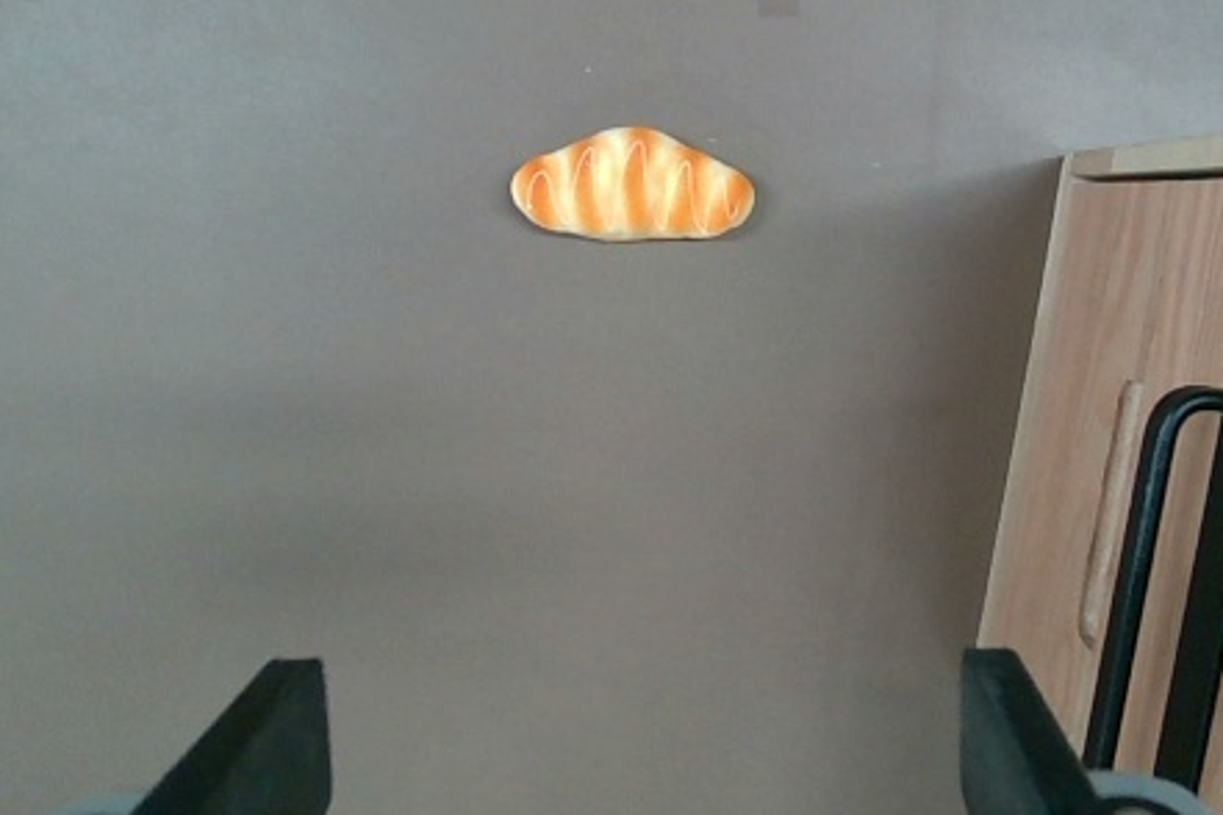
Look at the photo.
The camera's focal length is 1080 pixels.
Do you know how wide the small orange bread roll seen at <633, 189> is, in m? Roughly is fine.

Looks like 0.06 m.

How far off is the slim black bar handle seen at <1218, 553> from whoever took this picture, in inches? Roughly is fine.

The depth is 15 in.

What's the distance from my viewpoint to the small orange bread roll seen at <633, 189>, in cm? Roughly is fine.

The small orange bread roll seen at <633, 189> sits about 59 cm away.

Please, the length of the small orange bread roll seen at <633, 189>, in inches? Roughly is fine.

Estimated 5 in.

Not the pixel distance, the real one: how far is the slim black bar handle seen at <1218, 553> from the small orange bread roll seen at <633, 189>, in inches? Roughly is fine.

Roughly 13 in in a straight line.

